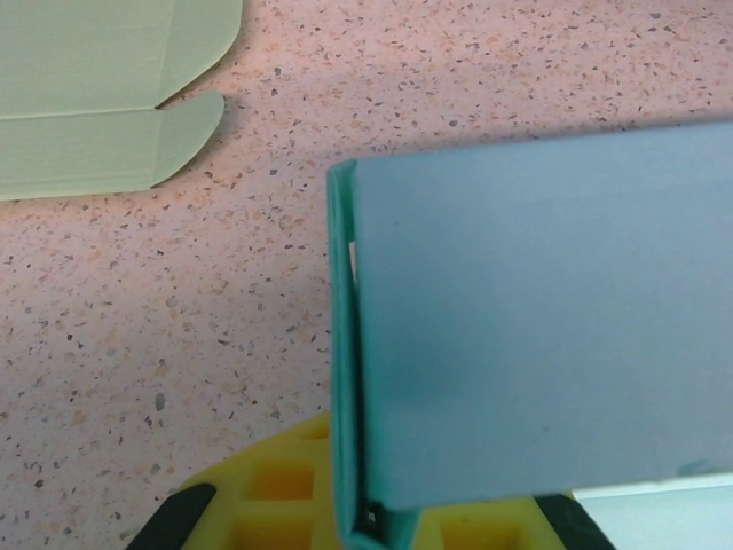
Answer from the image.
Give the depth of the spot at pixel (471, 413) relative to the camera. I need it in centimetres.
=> 6.3 cm.
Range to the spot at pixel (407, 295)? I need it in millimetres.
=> 73 mm.
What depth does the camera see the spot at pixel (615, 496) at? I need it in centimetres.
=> 12.7 cm.
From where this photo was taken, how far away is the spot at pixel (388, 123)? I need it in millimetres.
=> 181 mm.
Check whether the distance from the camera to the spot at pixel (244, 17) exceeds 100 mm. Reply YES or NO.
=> YES.
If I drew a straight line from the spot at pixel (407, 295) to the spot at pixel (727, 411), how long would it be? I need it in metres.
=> 0.049 m.
